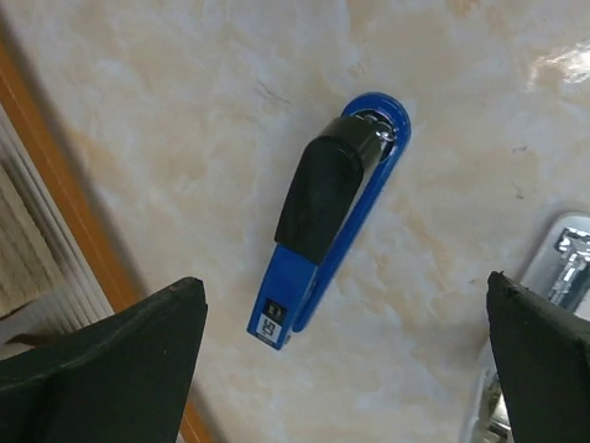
Q1. Camera distance of point (83, 412)?
A1. about 9 centimeters

Q2. Camera distance of point (3, 168)?
A2. about 33 centimeters

Q3. Camera distance of point (558, 151)?
A3. about 22 centimeters

Q4. Camera distance of point (354, 334)?
A4. about 30 centimeters

Q5. Camera distance of point (97, 434)?
A5. about 9 centimeters

Q6. Camera distance of point (501, 337)?
A6. about 13 centimeters

Q7. Along the viewing direction, how far away is point (189, 182)?
A7. about 30 centimeters

Q8. Please compute the straight-line distance between point (558, 151) and point (83, 412).
A8. about 22 centimeters

